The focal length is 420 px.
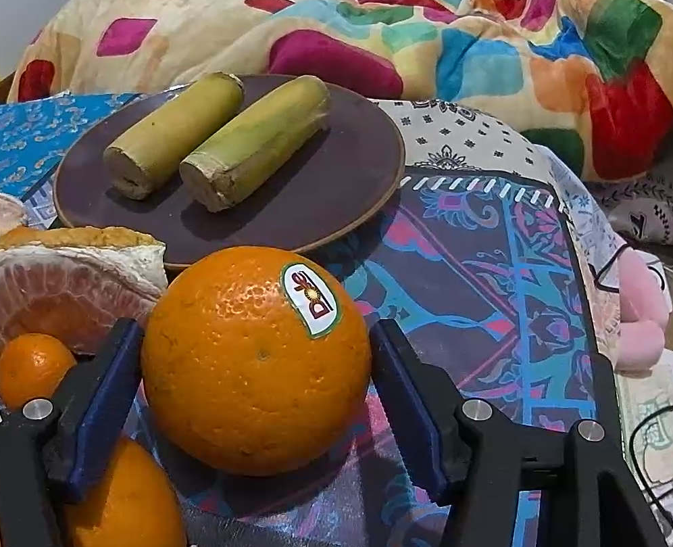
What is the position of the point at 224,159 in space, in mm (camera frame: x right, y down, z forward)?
(-49, -51, 177)

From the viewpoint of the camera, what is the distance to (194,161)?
0.170 meters

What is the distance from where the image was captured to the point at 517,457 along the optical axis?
0.068m

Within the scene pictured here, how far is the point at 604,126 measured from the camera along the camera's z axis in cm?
41.9

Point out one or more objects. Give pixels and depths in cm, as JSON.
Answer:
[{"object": "stickered orange", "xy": [256, 362], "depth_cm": 9.6}]

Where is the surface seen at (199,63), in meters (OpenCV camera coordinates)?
(-0.166, -0.266, 0.461)

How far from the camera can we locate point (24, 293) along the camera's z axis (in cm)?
12.0

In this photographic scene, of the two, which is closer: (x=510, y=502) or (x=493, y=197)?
(x=510, y=502)

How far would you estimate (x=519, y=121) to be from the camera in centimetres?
43.3

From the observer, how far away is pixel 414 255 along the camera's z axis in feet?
0.629

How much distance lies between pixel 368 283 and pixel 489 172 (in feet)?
0.369

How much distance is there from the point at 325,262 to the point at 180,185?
0.092 metres

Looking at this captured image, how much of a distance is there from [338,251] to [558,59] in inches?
19.98

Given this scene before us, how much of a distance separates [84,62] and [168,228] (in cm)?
52.7

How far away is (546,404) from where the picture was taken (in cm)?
14.4

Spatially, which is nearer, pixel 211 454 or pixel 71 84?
pixel 211 454

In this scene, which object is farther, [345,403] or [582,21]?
[582,21]

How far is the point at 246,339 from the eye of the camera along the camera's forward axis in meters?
0.097
